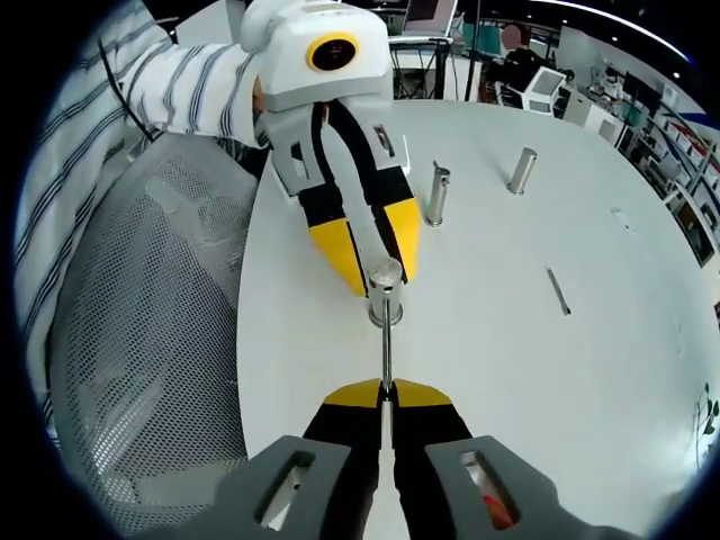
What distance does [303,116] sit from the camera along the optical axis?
117 mm

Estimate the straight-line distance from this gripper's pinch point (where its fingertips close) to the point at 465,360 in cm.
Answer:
7.5

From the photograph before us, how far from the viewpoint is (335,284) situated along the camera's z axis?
20.4cm

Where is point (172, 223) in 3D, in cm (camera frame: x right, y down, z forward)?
(-21.9, -5.6, 18.4)

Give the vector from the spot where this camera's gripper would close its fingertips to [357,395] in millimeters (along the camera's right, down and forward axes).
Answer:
(-11, -12, -36)

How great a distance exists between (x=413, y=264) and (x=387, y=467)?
5.48 inches

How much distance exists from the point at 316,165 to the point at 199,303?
189mm

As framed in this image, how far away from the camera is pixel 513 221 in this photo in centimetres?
23.5

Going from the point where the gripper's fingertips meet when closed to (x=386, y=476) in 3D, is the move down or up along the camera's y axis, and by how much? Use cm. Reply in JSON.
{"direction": "down", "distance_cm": 7.7}

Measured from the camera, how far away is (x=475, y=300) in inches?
7.43

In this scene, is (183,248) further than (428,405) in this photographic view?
Yes

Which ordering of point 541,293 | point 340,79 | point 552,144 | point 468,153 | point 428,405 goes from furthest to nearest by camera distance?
1. point 552,144
2. point 468,153
3. point 541,293
4. point 340,79
5. point 428,405

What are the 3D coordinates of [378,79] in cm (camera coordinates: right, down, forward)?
(0.2, -11.9, 10.9)

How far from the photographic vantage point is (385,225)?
135mm

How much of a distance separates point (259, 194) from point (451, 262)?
25.9 cm

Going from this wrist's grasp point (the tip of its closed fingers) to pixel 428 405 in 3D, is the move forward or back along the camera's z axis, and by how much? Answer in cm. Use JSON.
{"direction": "back", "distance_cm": 4.6}

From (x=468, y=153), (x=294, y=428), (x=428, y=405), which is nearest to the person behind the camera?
(x=428, y=405)

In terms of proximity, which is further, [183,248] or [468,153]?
[468,153]

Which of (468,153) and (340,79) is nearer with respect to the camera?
(340,79)

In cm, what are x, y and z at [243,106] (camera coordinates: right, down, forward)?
(-11.4, -14.7, 14.5)

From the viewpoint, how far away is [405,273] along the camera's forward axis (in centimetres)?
13.9

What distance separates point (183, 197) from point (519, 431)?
1.311 ft

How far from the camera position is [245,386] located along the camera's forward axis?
0.516 ft

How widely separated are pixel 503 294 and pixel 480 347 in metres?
0.055

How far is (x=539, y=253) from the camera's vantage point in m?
0.211

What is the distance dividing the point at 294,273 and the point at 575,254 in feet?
1.028

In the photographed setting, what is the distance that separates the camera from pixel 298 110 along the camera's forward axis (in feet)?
0.378
